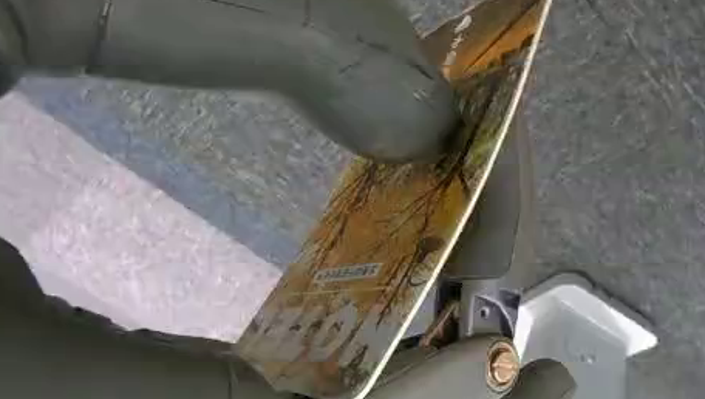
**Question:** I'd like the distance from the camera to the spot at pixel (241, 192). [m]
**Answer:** That's 1.23 metres.

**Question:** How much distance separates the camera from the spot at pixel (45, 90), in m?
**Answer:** Its depth is about 1.15 metres.

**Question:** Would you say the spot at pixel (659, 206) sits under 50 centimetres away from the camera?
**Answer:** no

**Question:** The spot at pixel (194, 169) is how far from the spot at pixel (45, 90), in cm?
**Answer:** They're about 26 centimetres apart.

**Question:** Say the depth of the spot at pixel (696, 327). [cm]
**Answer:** 122 centimetres.

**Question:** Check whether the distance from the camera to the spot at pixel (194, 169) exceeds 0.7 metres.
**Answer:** yes

